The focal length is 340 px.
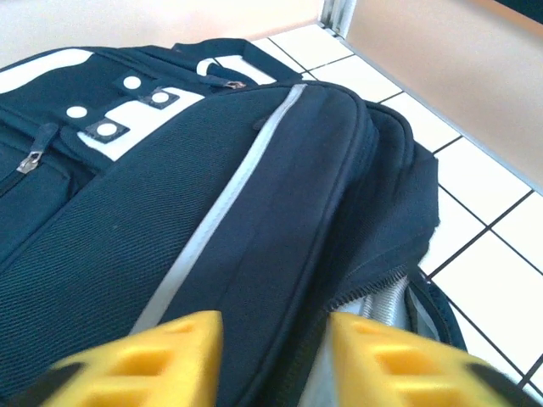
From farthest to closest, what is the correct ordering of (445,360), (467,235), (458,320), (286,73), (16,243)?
(286,73), (467,235), (458,320), (16,243), (445,360)

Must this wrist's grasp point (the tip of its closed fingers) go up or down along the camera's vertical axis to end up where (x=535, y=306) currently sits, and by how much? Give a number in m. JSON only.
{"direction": "down", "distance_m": 0.056}

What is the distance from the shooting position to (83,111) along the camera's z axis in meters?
0.271

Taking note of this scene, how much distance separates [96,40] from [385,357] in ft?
1.531

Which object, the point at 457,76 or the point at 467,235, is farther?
the point at 457,76

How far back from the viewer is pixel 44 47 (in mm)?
375

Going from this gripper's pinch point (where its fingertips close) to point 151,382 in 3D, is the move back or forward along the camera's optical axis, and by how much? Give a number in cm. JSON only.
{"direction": "back", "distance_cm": 3.5}

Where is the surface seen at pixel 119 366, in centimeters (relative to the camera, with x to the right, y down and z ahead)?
(-3.1, 3.3, 6.8)

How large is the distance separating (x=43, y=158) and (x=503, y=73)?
20.29 inches

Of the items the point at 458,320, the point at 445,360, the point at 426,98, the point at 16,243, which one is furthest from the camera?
the point at 426,98

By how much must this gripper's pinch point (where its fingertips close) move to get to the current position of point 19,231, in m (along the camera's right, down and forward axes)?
(-0.155, -0.018, 0.111)

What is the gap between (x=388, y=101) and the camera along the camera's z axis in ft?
1.467

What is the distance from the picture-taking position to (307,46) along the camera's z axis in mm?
506

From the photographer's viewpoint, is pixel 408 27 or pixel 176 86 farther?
pixel 408 27

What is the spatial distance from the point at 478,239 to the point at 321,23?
452mm

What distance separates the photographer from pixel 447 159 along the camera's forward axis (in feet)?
1.293

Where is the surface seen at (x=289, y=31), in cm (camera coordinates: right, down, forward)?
(3.1, -27.4, 52.6)

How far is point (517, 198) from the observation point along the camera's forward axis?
370 mm

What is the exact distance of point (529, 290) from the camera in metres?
0.306

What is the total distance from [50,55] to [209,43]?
21.0cm

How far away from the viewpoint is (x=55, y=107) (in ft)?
0.895

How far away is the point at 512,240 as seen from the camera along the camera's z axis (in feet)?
1.107

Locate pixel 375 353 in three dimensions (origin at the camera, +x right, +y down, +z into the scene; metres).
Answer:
(0.022, 0.030, 0.068)

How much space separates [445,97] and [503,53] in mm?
87

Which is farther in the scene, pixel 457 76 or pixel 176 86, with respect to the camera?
pixel 457 76

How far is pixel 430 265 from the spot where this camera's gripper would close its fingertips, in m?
0.265

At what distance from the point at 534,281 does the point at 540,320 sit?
1.51 inches
